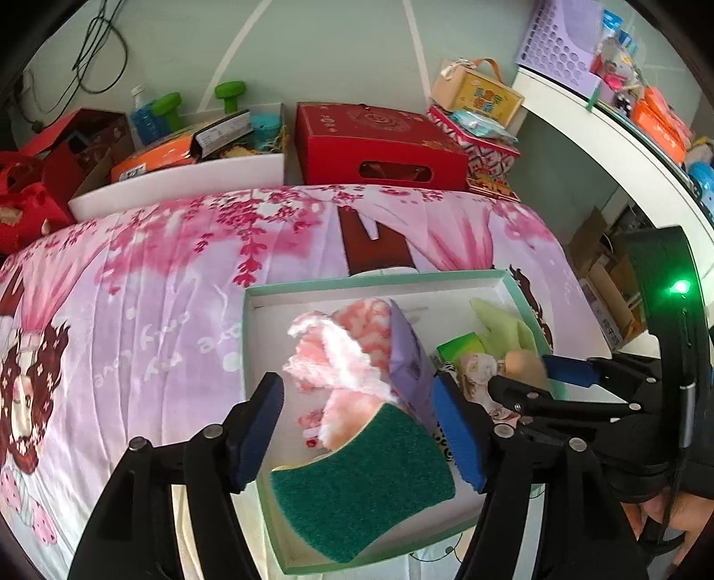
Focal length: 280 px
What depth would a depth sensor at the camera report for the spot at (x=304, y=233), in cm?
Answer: 31.0
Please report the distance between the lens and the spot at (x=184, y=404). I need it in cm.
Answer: 18.5
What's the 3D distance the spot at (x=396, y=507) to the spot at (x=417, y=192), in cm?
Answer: 41.4
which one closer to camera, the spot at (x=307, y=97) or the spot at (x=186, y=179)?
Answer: spot at (x=186, y=179)
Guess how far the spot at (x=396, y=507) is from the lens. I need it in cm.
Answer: 12.4
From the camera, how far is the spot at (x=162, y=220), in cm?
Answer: 28.7
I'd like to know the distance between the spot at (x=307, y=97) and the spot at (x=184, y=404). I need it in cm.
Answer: 65.9
